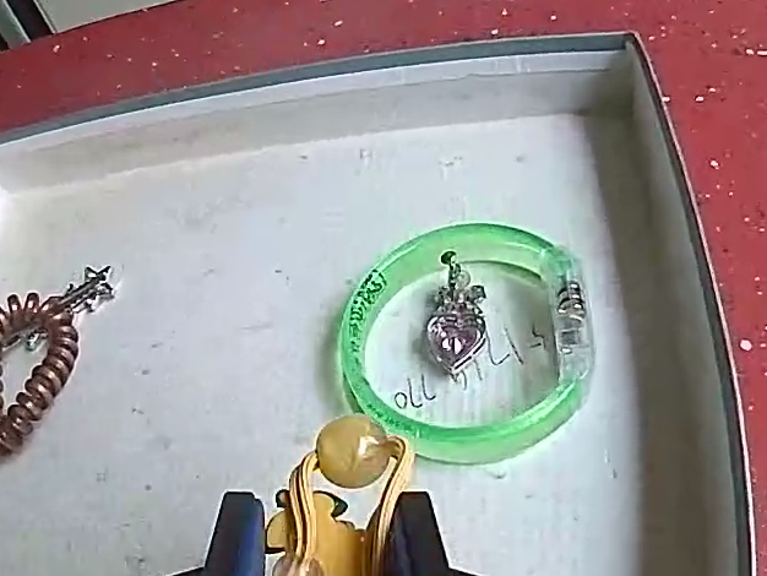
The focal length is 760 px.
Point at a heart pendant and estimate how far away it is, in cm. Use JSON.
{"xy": [456, 318], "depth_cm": 21.9}
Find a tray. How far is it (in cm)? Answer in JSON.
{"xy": [695, 277], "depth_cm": 18.3}
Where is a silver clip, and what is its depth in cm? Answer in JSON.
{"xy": [91, 291], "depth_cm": 27.5}
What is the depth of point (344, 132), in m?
0.29
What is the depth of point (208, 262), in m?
0.27
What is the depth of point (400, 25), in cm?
33.6
